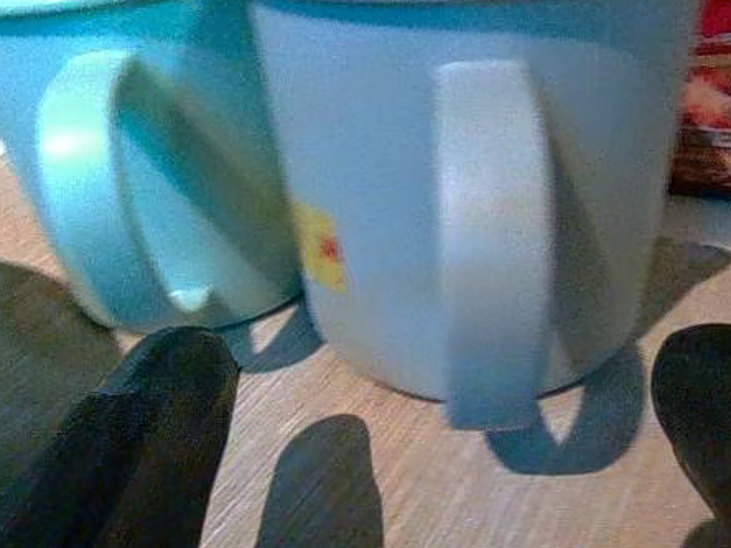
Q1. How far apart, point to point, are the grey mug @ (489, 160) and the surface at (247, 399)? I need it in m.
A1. approx. 0.079 m

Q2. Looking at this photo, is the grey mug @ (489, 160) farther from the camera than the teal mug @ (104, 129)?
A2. no

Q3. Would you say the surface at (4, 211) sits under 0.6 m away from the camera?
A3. yes

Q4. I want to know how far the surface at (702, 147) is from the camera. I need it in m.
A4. approx. 0.175 m

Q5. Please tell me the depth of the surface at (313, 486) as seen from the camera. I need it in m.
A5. approx. 0.114 m

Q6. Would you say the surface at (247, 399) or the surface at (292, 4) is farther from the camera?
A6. the surface at (247, 399)

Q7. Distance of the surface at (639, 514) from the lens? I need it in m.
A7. approx. 0.098 m

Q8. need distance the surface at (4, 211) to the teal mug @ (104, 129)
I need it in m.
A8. approx. 0.158 m

